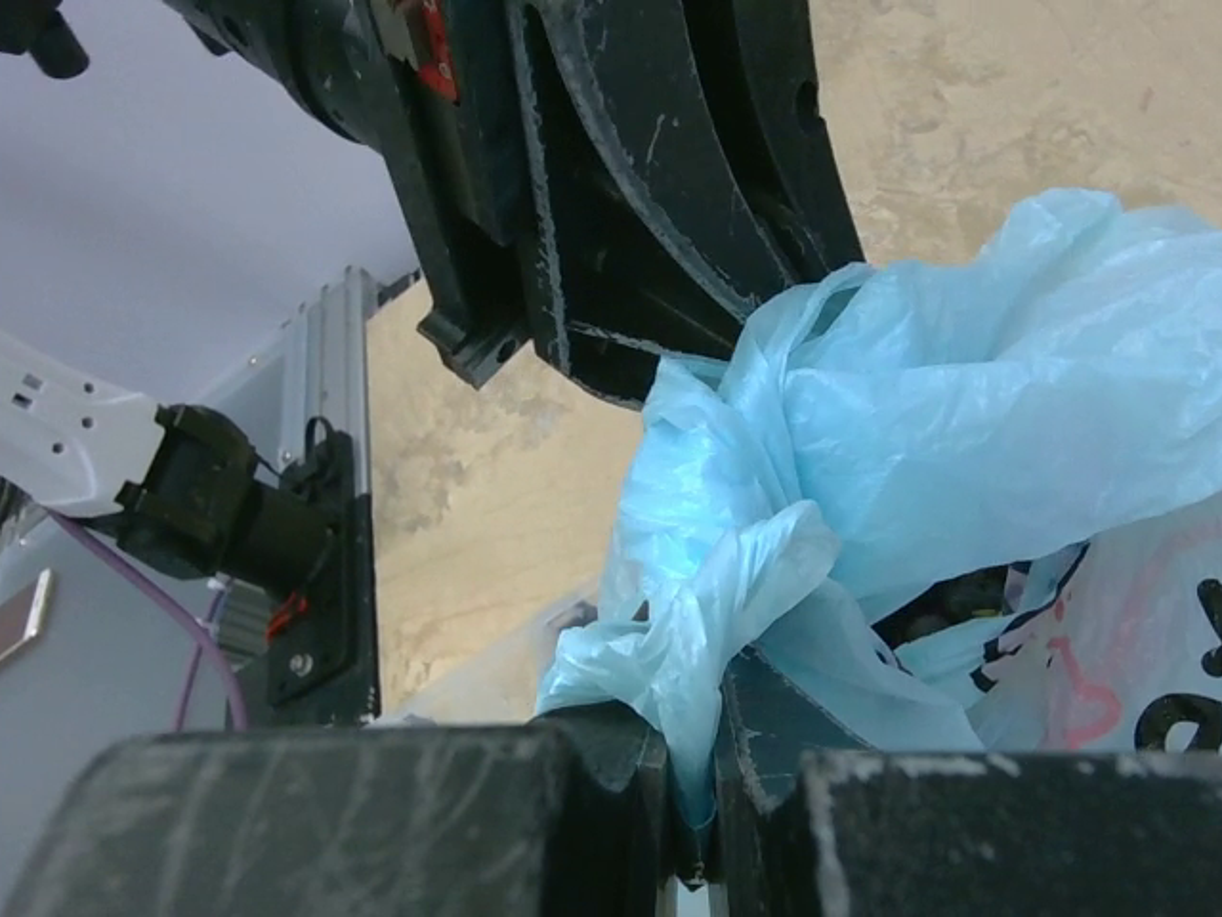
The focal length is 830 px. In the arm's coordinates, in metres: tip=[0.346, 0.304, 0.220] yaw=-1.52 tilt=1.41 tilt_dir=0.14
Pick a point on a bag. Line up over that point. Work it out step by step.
Bag: pixel (1108, 392)
Where the gripper would land: (975, 808)
Gap right in the picture ≈ 0.075 m
Gap up in the picture ≈ 0.019 m
Picture right, in the arm's axes = (cos(yaw), sin(yaw)) = (cos(-1.52), sin(-1.52)) = (0.051, -0.999)
Picture up, in the arm's axes = (-sin(yaw), cos(yaw)) = (0.999, 0.051)
Move = gap right * picture right + gap up * picture up = 0.075 * (0.051, -0.999) + 0.019 * (0.999, 0.051) = (0.023, -0.074) m
Target = tip + move = (0.346, 0.304) + (0.023, -0.074) = (0.369, 0.230) m
Length of the move = sqrt(0.023^2 + (-0.074)^2) = 0.077 m
Already lined up (within 0.02 m)? 0.077 >= 0.02, so no
